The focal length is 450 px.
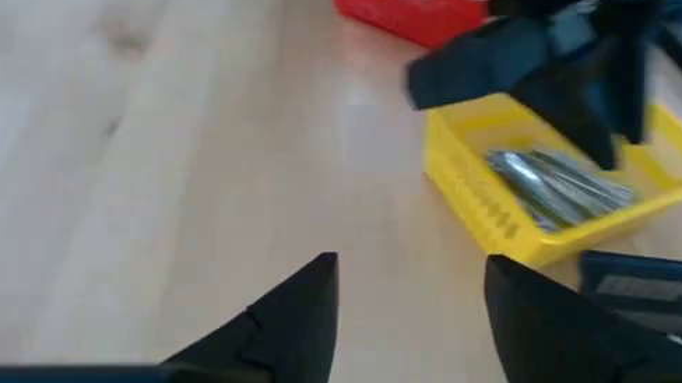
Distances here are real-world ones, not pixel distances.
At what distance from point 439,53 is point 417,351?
135 millimetres

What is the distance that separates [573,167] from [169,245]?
0.250 meters

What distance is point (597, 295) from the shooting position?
200 millimetres

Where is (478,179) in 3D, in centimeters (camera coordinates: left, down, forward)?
(-7.1, -0.6, 22.9)

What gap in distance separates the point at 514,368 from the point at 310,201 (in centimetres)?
18.5

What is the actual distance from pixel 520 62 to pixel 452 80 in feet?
0.092

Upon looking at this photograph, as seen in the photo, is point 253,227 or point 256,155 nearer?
point 253,227

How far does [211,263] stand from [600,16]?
0.219 m

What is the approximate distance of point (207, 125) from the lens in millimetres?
293

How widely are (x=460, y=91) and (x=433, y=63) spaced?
0.018 metres

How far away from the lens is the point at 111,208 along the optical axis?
0.796ft

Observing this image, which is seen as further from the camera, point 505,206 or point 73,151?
point 73,151

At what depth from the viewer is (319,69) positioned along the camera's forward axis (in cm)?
35.0

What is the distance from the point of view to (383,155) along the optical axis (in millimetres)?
294

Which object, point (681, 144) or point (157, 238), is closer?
point (157, 238)

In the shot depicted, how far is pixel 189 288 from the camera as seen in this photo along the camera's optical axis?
0.218 metres

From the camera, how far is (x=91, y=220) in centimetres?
23.7

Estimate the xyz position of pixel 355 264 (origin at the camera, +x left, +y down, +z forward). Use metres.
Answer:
(-0.008, 0.038, 0.237)

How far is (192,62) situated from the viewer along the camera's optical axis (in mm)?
336

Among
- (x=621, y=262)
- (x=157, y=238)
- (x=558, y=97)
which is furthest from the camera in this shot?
(x=157, y=238)

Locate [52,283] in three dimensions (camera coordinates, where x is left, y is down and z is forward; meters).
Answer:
(0.130, 0.041, 0.212)

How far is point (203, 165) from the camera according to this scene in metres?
0.270

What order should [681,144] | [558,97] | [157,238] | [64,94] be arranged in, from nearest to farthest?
1. [558,97]
2. [157,238]
3. [681,144]
4. [64,94]
